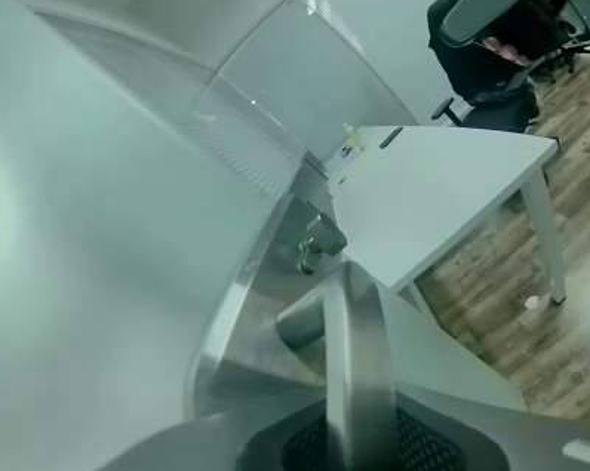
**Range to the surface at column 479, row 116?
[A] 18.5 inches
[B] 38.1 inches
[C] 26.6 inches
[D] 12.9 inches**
[B] 38.1 inches

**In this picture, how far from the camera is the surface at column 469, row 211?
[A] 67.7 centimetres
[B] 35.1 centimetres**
[B] 35.1 centimetres

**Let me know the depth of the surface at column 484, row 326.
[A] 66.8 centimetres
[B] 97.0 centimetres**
[A] 66.8 centimetres

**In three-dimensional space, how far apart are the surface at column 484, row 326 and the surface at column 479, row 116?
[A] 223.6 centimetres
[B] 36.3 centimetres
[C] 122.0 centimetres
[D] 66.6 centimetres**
[C] 122.0 centimetres

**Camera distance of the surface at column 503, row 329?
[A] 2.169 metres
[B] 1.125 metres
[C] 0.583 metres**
[C] 0.583 metres

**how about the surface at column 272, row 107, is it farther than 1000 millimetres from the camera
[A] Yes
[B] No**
[A] Yes

